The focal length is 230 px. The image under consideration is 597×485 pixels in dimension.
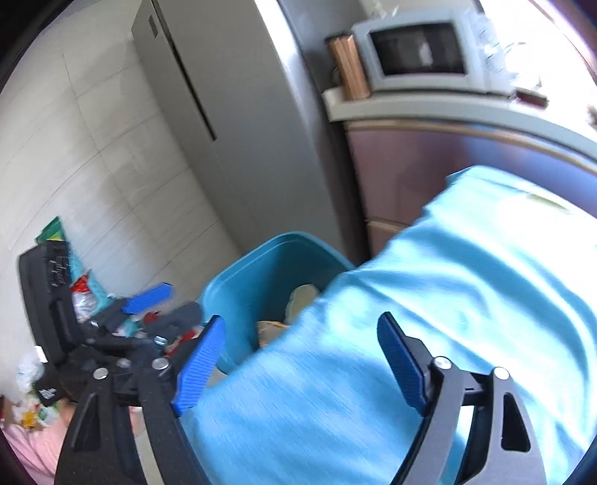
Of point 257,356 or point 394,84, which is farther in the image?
point 394,84

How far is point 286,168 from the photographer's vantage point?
658mm

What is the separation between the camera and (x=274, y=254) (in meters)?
0.374

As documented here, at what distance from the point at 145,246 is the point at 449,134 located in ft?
4.595

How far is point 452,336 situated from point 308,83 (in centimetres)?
60.0

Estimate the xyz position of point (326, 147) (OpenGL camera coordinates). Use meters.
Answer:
(0.073, 0.301, -0.566)

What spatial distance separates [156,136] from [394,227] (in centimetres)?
123.7

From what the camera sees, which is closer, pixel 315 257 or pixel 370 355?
pixel 370 355

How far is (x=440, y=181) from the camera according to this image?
17.91 inches

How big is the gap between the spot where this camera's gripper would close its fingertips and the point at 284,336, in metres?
0.051

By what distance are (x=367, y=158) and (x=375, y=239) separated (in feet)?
0.961

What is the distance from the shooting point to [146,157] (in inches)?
36.88

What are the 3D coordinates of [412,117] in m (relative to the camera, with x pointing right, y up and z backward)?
(0.251, 0.312, -0.393)

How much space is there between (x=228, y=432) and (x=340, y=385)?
87mm

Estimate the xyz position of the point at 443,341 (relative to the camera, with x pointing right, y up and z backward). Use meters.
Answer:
(0.095, -0.055, -0.123)

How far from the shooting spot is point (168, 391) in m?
0.062

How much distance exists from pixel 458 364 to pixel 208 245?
143.6 cm

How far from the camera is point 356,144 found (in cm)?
54.6

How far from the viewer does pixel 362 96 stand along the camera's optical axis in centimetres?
47.0

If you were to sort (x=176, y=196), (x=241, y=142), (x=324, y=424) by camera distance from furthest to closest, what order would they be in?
(x=176, y=196) > (x=241, y=142) > (x=324, y=424)

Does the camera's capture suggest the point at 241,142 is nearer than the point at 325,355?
No

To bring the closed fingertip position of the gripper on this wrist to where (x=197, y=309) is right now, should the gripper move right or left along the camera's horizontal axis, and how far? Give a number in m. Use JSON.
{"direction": "left", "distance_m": 0.072}

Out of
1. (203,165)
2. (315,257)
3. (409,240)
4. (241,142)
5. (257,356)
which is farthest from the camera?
(203,165)

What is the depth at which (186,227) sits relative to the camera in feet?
4.047

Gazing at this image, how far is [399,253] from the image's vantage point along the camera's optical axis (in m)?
0.189

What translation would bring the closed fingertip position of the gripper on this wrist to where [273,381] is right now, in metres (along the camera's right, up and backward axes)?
(-0.019, -0.050, -0.014)

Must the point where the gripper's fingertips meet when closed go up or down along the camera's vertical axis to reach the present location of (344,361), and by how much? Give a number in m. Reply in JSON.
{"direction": "down", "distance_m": 0.031}
